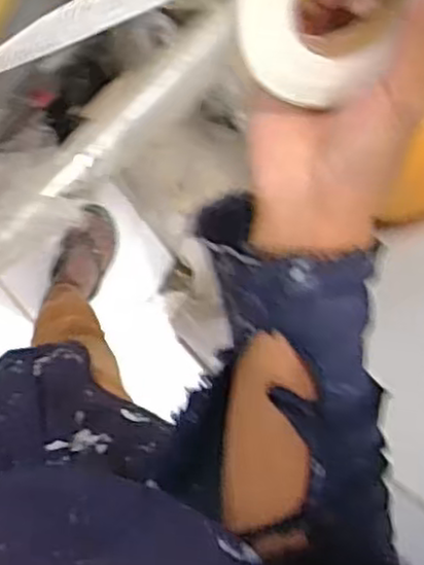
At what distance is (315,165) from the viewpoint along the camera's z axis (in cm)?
35.9

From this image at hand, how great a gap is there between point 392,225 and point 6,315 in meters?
0.663

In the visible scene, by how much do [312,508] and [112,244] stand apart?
116.3 cm

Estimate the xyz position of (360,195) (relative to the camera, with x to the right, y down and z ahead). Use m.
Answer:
(0.070, -0.042, 0.361)

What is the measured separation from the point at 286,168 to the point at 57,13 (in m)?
0.133

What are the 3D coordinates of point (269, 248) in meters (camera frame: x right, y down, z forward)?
(0.028, -0.018, 0.381)

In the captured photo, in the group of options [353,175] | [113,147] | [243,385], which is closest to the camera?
[353,175]

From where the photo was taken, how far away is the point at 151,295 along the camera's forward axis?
1539 mm

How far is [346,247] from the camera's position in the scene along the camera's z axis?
1.226ft

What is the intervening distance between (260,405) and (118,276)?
45.89 inches

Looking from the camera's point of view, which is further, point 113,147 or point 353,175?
point 113,147

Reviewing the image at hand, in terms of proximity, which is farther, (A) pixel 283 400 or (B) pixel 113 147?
(B) pixel 113 147

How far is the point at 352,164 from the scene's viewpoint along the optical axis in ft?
1.155

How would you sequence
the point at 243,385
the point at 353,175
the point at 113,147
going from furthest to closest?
the point at 113,147, the point at 243,385, the point at 353,175

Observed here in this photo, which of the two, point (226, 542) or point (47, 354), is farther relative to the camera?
point (47, 354)

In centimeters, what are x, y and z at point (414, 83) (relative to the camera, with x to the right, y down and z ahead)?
(9.2, -9.2, 34.8)

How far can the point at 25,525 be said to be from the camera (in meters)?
0.371

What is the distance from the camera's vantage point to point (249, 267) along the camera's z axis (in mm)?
386

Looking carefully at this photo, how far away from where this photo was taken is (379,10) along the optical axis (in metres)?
0.351

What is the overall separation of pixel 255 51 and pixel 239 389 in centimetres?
17.8

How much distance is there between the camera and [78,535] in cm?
36.6

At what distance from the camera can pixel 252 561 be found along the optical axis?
1.279 feet

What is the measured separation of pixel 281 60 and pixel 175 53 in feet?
0.863
